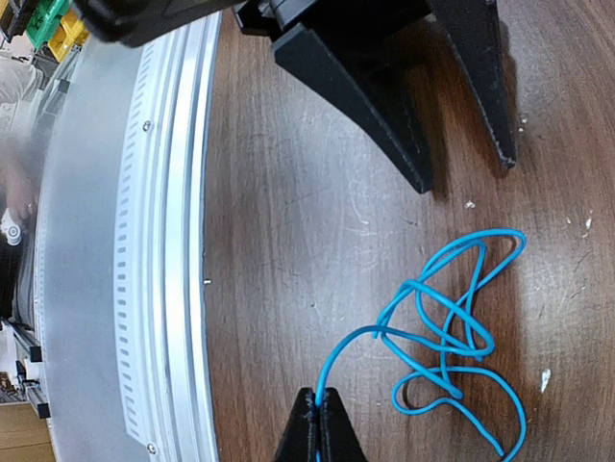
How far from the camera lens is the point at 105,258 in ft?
0.897

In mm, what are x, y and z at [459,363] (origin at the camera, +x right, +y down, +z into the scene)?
(58, 53, 113)

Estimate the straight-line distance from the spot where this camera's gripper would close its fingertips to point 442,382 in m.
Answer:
0.052

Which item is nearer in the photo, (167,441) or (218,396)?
(218,396)

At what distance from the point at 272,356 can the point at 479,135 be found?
14.4 cm

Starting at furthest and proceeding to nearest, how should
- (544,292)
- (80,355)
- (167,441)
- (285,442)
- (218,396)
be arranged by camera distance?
1. (80,355)
2. (167,441)
3. (218,396)
4. (544,292)
5. (285,442)

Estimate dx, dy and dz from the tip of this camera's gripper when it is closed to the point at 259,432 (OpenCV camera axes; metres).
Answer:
(-0.031, 0.060, 0.066)

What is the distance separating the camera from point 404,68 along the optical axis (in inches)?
5.50

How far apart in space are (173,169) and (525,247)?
225mm

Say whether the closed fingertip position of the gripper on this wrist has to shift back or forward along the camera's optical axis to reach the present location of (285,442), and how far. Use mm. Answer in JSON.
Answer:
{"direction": "back", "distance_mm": 29}

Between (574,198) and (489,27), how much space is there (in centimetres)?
7.2

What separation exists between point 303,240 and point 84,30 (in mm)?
762

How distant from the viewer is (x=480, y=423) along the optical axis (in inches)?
4.05

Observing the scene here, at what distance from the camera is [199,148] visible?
0.695ft

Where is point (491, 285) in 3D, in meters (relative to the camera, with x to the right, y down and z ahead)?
(0.069, 0.022, 0.111)

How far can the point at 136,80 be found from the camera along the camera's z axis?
29.3 centimetres

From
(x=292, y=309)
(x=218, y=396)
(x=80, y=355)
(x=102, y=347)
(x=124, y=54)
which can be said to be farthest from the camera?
(x=124, y=54)

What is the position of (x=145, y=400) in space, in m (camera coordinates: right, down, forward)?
(-0.136, 0.140, 0.217)

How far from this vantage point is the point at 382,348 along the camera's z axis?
5.13 inches

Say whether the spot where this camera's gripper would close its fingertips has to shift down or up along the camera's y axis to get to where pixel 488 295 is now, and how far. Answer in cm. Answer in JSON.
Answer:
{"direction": "up", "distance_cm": 2.9}

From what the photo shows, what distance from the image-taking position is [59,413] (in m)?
0.369

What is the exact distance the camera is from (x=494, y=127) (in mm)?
90

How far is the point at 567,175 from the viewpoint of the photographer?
0.323 feet

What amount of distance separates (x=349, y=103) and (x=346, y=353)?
10.4 centimetres

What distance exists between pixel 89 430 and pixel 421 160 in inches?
17.96

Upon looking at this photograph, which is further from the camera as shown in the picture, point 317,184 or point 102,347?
point 102,347

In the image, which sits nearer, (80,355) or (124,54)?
(80,355)
